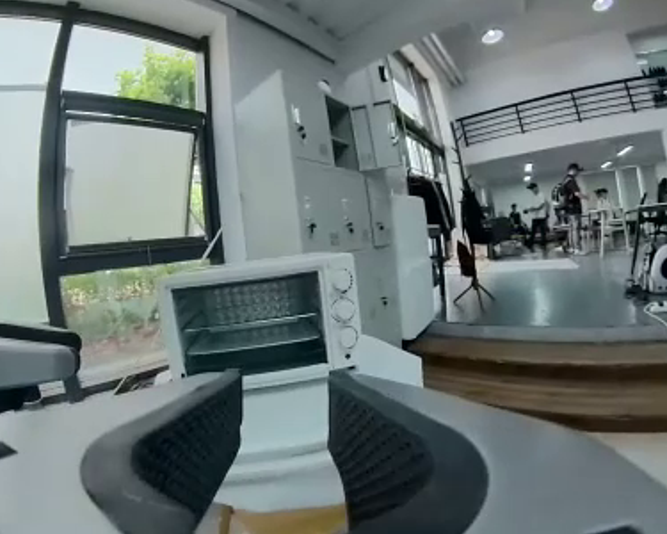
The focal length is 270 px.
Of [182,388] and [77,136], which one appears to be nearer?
[182,388]

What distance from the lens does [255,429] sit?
1.292ft

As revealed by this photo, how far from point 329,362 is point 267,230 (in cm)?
80.8

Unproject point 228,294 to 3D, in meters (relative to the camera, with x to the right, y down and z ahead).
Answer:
(-0.304, 0.086, 0.746)

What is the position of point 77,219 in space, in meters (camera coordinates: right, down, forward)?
(-1.277, -0.215, 0.962)

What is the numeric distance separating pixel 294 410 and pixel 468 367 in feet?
5.238

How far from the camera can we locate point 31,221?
0.732m

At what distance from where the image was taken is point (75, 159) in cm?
91.7

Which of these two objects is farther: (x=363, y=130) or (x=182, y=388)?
(x=363, y=130)

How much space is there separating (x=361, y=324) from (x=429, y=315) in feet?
2.936

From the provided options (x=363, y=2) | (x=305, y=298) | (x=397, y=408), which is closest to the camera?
(x=397, y=408)

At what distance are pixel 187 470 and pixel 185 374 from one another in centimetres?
53.5

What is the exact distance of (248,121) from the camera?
4.002 feet

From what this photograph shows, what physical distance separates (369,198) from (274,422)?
1.358 meters

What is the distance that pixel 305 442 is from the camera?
1.161 ft

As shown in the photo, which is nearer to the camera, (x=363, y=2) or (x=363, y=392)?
(x=363, y=392)

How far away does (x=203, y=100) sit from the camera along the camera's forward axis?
1404 mm

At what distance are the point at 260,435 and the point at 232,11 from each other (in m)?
2.240

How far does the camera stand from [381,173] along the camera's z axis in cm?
169.8

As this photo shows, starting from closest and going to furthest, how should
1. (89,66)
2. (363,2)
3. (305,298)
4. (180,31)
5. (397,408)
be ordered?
1. (397,408)
2. (305,298)
3. (89,66)
4. (180,31)
5. (363,2)

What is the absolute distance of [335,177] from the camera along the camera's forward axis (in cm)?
131.7

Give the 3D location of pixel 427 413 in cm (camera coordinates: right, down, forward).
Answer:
(2.9, 4.4, 7.6)

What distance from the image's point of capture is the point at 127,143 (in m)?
1.121
